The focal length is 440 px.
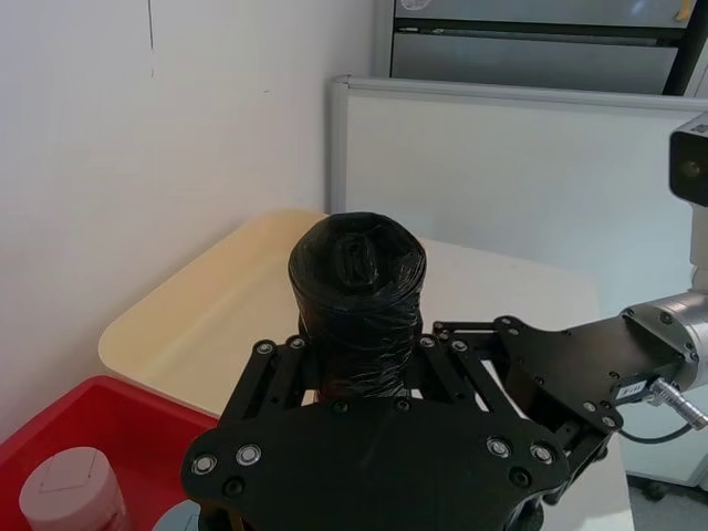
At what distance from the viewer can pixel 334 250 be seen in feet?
0.48

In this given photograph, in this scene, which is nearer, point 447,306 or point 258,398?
point 258,398

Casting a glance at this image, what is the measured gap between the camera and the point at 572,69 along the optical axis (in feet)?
3.34

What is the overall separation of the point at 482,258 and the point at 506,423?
692 mm

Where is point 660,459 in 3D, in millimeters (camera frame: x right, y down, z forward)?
(789, 493, 1103)

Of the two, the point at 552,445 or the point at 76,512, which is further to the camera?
the point at 76,512

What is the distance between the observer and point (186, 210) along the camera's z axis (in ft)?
1.78

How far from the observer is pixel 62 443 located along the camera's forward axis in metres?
0.35

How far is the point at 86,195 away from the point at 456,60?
3.129ft

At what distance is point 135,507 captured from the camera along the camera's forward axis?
349 millimetres

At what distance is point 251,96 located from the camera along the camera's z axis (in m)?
0.62

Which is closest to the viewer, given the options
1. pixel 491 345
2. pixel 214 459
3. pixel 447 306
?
pixel 214 459

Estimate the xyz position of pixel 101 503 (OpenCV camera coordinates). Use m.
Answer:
(-0.166, 0.156, 0.284)

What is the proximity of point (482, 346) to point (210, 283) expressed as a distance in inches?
16.25

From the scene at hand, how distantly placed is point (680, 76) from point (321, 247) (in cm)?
117.7

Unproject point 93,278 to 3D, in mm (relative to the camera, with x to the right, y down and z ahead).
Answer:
(-260, 11, 433)

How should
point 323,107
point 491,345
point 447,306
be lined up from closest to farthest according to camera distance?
1. point 491,345
2. point 447,306
3. point 323,107

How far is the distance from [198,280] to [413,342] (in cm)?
45.8

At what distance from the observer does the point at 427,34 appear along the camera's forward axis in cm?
107.4

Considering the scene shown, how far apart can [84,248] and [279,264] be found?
328mm

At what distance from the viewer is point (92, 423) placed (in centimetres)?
37.1

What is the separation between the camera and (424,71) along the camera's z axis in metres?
1.11
